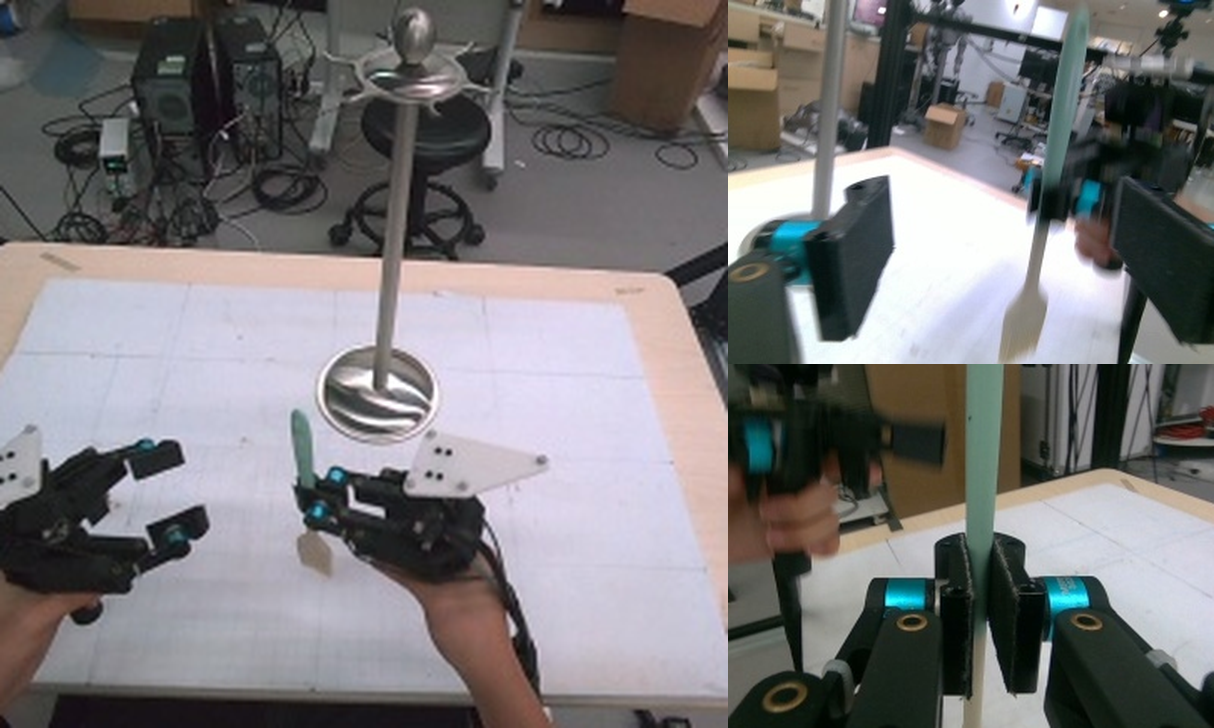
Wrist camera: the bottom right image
From the viewpoint of this photo, the point at (959, 573) is 8.3 centimetres away.
From the viewpoint of this photo, the point at (818, 592) is 41.6 centimetres away.
From the viewpoint of this photo, the point at (733, 596) is 155.0 centimetres away.
From the viewpoint of this photo, the point at (835, 520) is 24.5 centimetres away.
